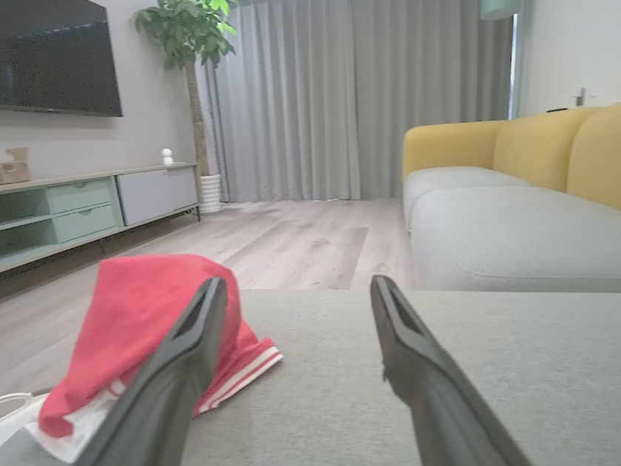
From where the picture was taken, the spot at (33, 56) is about one hundred ninety-five centimetres away.
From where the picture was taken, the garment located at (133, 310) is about twenty-five centimetres away.
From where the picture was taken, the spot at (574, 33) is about two hundred twenty centimetres away.
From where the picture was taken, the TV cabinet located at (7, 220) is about one hundred seventy centimetres away.
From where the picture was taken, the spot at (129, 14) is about two hundred eighty-three centimetres away.
